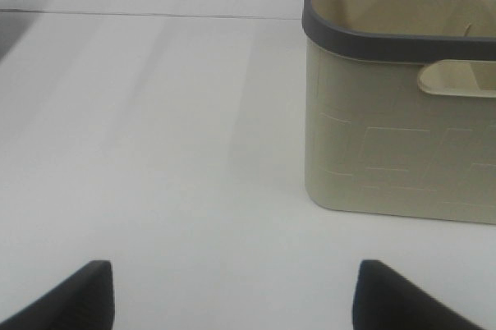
**From the tips of the fingers, how far is it to the beige bin seen at x=397, y=130 (millimetres)?**
250 millimetres

